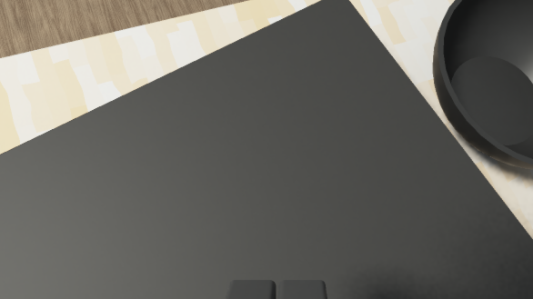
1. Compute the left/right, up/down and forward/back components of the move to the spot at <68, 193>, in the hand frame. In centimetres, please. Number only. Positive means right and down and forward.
-8.2, -0.6, +6.6
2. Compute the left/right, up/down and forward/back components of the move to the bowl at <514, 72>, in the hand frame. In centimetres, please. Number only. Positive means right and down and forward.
+13.9, -5.3, +17.9
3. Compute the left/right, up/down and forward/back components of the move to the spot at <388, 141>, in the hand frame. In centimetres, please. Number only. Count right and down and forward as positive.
+4.5, -2.1, +9.8
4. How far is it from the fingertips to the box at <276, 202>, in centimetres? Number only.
7.7
